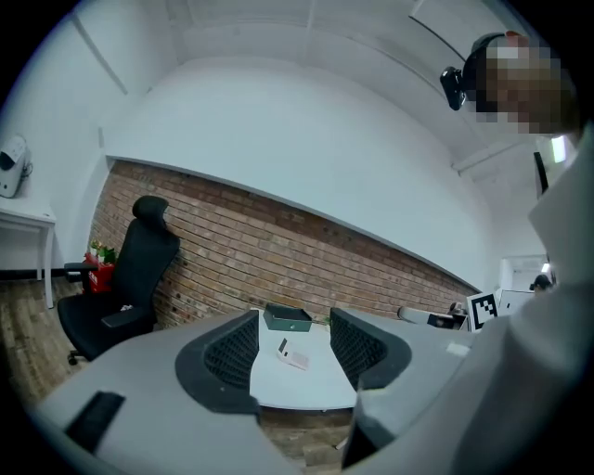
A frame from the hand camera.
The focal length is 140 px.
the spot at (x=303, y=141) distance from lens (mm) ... 805
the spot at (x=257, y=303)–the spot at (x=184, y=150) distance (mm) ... 1153
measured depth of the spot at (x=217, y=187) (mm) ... 871
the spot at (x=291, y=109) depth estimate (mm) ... 815
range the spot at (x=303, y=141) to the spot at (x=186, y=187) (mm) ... 889
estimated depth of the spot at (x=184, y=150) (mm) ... 711
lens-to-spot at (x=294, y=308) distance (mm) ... 863
